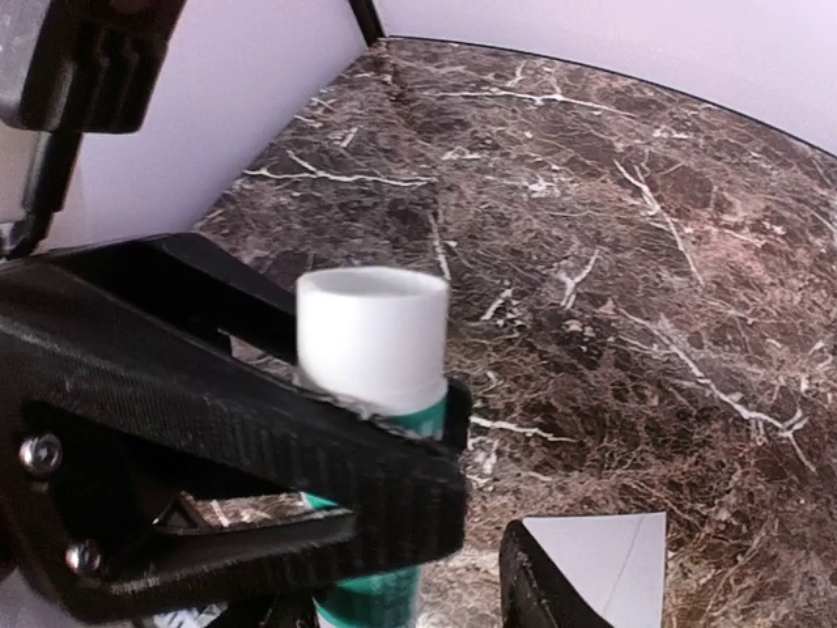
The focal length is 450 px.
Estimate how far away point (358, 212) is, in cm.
48.8
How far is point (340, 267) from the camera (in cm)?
45.9
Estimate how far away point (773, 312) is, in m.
0.312
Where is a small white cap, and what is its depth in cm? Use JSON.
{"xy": [373, 321], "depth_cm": 5.7}
